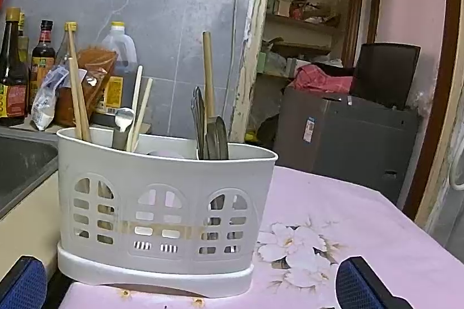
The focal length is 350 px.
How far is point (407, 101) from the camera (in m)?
1.31
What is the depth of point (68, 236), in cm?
29.1
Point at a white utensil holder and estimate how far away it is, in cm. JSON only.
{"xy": [140, 219], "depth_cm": 27.0}
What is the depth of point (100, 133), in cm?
31.6
